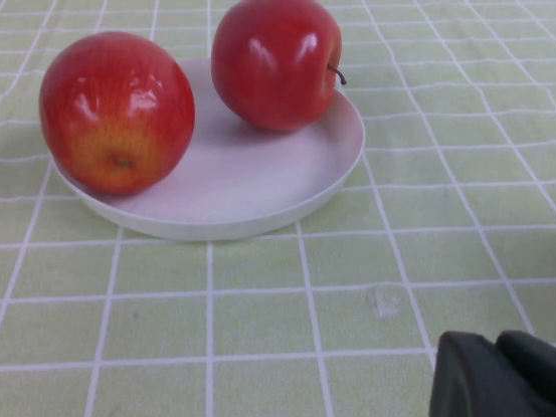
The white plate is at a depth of 0.360 m.
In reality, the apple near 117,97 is 0.081 m wide.
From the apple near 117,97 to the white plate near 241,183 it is 0.094 m.
